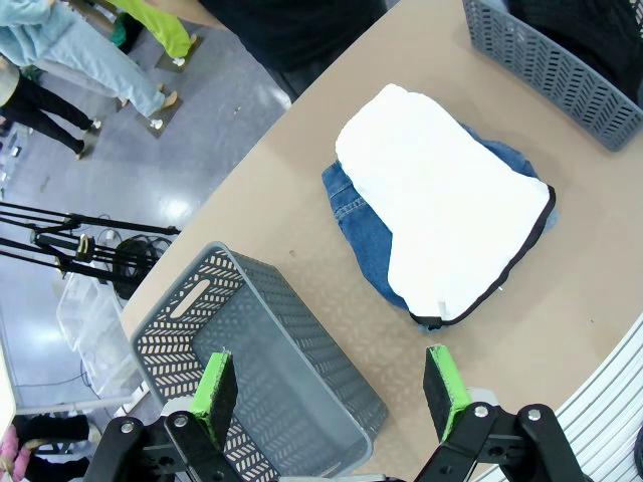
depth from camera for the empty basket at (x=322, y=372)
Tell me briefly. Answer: 37.6cm, roughly.
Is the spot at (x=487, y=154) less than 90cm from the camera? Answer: Yes.
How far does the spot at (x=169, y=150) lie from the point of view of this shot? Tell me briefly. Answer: The camera is 194.4cm from the spot at (x=169, y=150).
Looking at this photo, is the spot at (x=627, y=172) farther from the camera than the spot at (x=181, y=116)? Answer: No.
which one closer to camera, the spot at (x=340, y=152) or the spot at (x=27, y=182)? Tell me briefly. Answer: The spot at (x=340, y=152) is in front.
